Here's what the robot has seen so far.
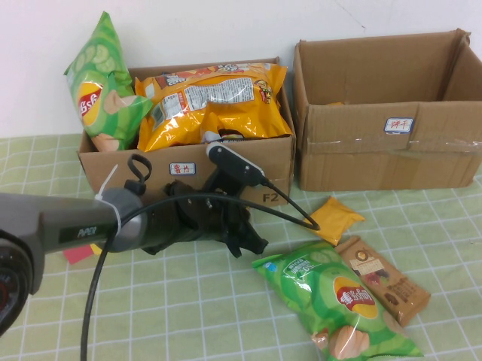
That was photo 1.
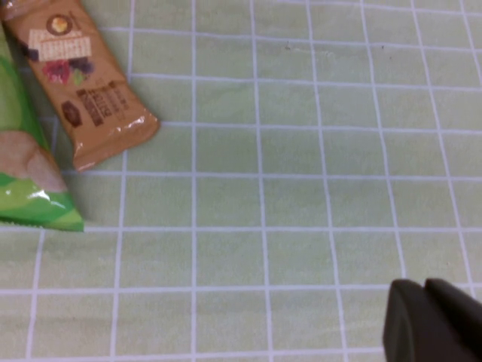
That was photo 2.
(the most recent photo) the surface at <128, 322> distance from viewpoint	28.1 cm
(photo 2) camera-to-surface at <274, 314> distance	29.5 cm
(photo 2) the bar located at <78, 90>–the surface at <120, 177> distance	6.5 cm
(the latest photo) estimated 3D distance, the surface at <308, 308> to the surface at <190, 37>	22.4 cm
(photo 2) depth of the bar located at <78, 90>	31.2 cm
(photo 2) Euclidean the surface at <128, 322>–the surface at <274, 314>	9.2 cm
